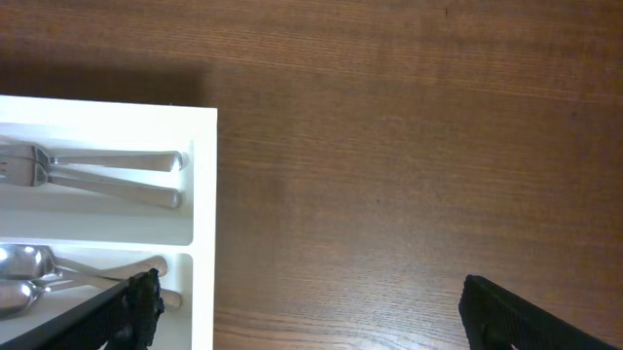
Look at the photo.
Robot self-check: advance 0.4 m in gripper direction; still short of the fork at (22,171)?
No.

what sideways move puts the gripper in line with the fork at (22,171)? Answer in m. Positive means right.
-0.277

